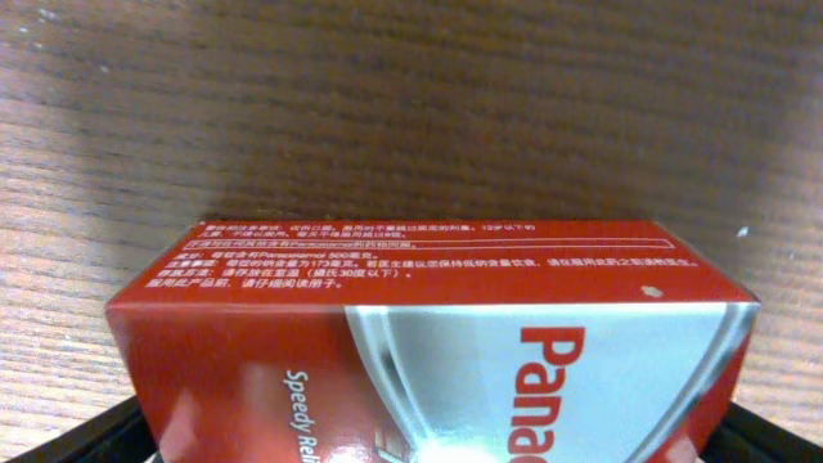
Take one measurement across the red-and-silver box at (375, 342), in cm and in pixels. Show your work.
Actual size: about 8.5 cm
Endpoints: (117, 342), (746, 342)
Size in pixels = 746 - 117 = 629 px
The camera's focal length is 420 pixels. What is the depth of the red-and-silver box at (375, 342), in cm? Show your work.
Distance from the camera = focal length * actual size / size in pixels = 420 * 8.5 / 629 = 5.7 cm
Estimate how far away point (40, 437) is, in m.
0.102
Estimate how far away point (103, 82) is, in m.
0.067
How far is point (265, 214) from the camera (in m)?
0.076
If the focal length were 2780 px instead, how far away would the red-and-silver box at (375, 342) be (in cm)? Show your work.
Distance from the camera = focal length * actual size / size in pixels = 2780 * 8.5 / 629 = 37.6 cm
